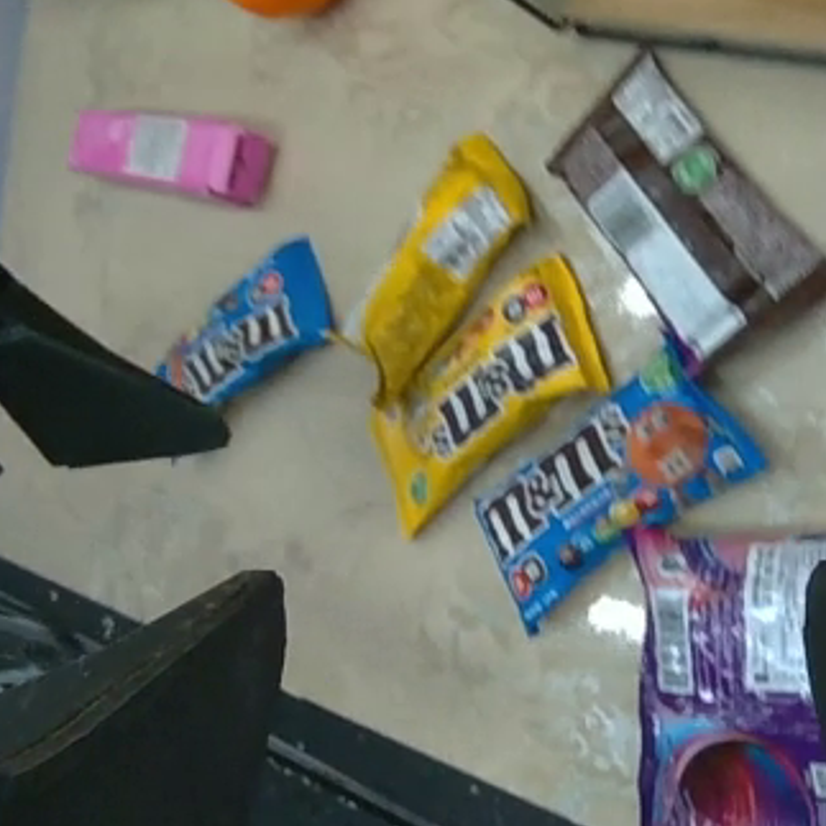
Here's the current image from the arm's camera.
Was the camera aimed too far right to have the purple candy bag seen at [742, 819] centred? no
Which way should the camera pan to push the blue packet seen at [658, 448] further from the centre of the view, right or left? left
